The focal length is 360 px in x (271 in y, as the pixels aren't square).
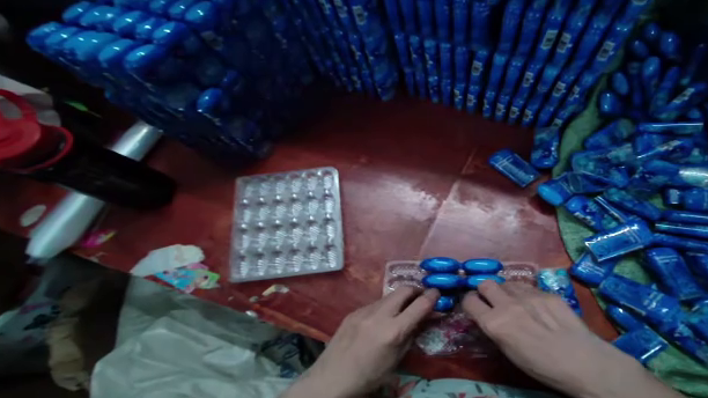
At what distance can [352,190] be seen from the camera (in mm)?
482

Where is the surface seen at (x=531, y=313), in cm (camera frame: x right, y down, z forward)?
(13.0, 11.2, 24.7)

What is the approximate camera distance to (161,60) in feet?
1.151

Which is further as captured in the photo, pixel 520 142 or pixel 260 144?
pixel 260 144

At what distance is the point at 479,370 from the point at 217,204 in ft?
1.335

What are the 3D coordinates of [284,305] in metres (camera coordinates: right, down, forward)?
(-0.068, 0.156, 0.441)

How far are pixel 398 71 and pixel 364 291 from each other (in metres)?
0.372

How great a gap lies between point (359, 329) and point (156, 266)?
1.012 ft

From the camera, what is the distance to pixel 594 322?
33.2 cm

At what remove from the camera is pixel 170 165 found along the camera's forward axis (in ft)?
1.851

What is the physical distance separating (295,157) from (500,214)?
11.60 inches

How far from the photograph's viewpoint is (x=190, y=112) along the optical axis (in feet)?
1.381

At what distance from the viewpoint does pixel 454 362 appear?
36.6 cm

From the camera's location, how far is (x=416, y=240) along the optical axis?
1.421 ft

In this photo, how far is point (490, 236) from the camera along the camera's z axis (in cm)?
40.9

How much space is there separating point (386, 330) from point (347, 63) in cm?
41.7

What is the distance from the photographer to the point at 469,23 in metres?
0.334

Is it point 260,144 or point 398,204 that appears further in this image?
point 260,144

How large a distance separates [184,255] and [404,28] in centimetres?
43.0

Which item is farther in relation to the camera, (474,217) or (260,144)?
(260,144)

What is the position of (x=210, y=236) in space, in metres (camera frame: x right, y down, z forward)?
(-0.162, 0.059, 0.501)
